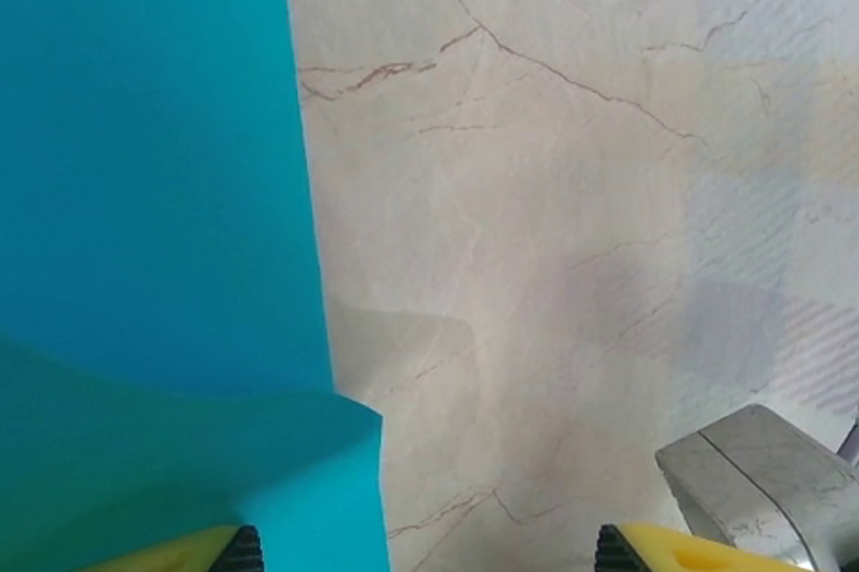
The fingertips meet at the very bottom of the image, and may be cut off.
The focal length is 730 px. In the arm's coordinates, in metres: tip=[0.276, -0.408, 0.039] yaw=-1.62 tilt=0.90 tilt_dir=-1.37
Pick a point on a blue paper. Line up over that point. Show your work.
Blue paper: at (82, 355)
Going straight down, the gripper lands at: (329, 511)
Offset right in the image ≈ -0.031 m
Offset up in the image ≈ 0.033 m
Image right, in the arm's axes = (cos(yaw), sin(yaw)) = (cos(-1.62), sin(-1.62)) = (-0.049, -0.999)
Image up, in the arm's axes = (-sin(yaw), cos(yaw)) = (0.999, -0.049)
Move = offset right * image right + offset up * image up = -0.031 * (-0.049, -0.999) + 0.033 * (0.999, -0.049) = (0.034, 0.029) m
Target = tip + move = (0.276, -0.408) + (0.034, 0.029) = (0.310, -0.379) m
Distance to move = sqrt(0.034^2 + 0.029^2) = 0.045 m
Lined up before moving (within 0.02 m)? 0.045 >= 0.02, so no
